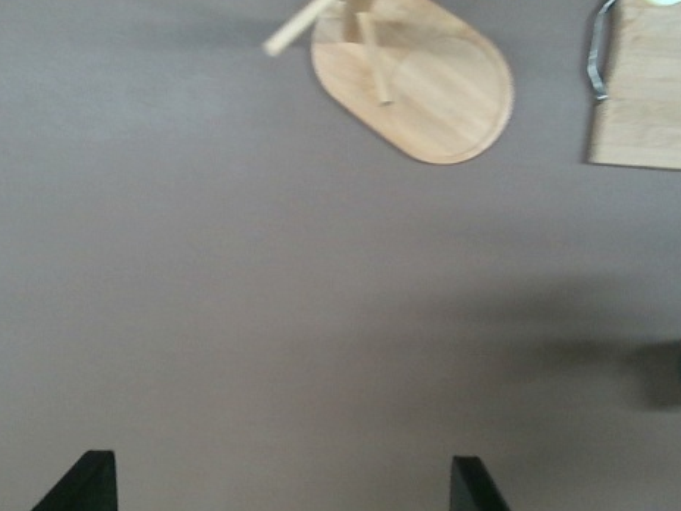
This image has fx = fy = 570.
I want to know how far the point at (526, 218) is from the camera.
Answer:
0.627m
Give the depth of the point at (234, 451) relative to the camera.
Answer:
0.664m
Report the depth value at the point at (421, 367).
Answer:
0.654m
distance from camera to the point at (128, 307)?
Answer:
0.627m
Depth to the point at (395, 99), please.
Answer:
0.592m
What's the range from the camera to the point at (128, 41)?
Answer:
0.577m
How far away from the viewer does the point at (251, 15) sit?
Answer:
0.577m
